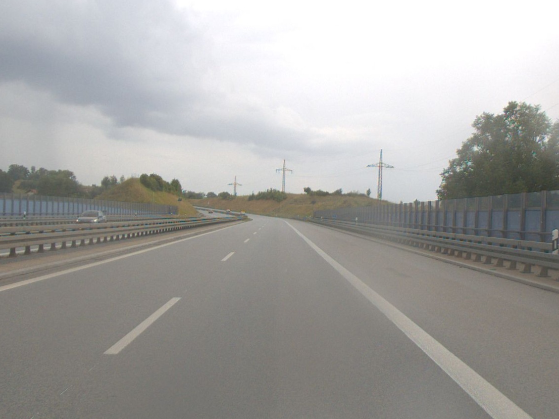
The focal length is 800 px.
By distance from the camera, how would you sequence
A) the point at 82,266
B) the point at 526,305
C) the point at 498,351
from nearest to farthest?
1. the point at 498,351
2. the point at 526,305
3. the point at 82,266

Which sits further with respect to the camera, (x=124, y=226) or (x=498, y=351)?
(x=124, y=226)

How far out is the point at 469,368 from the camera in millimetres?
8004

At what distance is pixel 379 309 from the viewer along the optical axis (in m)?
13.1

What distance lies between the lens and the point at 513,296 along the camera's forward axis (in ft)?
50.6

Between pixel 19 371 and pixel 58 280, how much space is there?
1084 centimetres

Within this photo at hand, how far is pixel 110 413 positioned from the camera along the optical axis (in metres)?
6.06

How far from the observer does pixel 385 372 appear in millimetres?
7755

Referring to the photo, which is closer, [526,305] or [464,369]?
[464,369]

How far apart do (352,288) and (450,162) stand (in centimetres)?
3326

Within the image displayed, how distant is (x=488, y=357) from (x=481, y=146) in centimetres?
4000

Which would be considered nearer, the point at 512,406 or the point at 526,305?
the point at 512,406

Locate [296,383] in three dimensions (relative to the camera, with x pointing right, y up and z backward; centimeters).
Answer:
(16, -151, -727)

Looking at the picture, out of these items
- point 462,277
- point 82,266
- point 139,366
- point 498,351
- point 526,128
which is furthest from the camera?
point 526,128

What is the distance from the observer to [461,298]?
14.9 metres

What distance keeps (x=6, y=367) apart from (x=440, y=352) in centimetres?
460

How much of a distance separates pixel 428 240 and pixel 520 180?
31.0 ft

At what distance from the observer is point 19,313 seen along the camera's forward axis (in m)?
12.1

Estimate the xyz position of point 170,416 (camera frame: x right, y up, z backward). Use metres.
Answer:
(-0.83, -1.50, -6.09)

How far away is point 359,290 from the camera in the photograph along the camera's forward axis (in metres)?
16.2

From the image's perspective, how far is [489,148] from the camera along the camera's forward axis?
4350 cm

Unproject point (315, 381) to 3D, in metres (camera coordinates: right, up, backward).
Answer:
(0.34, -1.52, -7.40)

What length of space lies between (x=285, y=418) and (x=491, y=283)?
1317 centimetres
